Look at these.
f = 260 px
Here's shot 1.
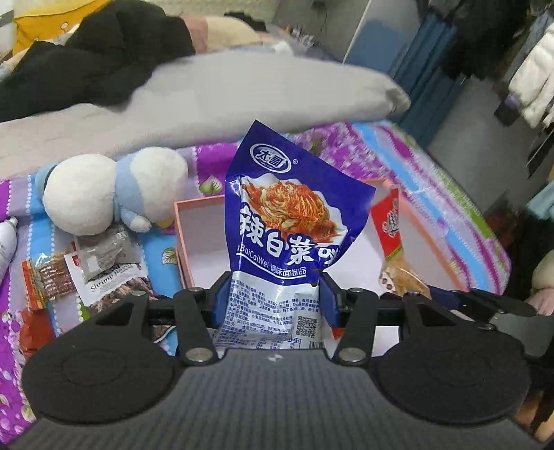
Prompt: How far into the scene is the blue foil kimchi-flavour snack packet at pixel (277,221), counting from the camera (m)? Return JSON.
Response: {"estimate_m": 0.156}

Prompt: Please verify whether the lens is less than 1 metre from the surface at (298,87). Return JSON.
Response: {"estimate": true}

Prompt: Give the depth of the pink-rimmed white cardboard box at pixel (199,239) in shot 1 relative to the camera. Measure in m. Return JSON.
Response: {"estimate_m": 0.327}

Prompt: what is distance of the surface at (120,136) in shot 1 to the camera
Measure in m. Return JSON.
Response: {"estimate_m": 0.401}

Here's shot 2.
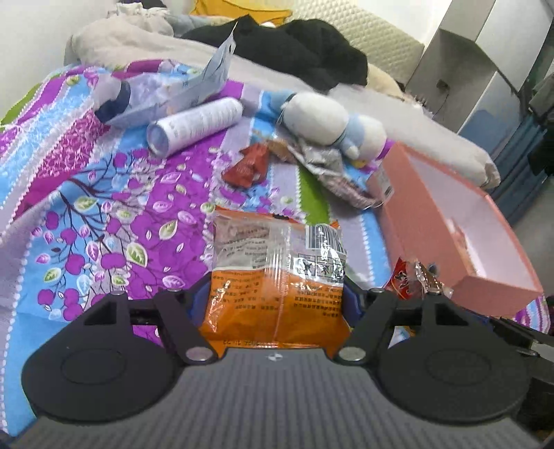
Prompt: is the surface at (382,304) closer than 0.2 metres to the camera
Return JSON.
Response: {"estimate": true}

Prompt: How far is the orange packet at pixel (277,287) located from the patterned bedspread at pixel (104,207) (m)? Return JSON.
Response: {"estimate_m": 0.240}

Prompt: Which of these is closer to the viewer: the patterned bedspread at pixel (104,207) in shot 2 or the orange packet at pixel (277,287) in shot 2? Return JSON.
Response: {"estimate": "orange packet"}

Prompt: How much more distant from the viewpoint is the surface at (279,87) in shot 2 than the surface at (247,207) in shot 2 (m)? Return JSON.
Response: {"estimate_m": 0.245}

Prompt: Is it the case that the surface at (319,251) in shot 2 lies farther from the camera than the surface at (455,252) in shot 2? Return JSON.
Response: {"estimate": false}

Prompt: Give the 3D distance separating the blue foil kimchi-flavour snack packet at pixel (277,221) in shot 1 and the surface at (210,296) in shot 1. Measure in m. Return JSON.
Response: {"estimate_m": 0.066}

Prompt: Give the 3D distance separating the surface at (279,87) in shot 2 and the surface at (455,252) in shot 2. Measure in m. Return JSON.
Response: {"estimate_m": 0.546}

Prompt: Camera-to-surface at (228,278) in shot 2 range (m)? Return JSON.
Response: {"estimate_m": 0.119}

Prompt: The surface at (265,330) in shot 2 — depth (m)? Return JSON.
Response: {"estimate_m": 0.110}

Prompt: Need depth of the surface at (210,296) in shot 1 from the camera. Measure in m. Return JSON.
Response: {"estimate_m": 0.105}

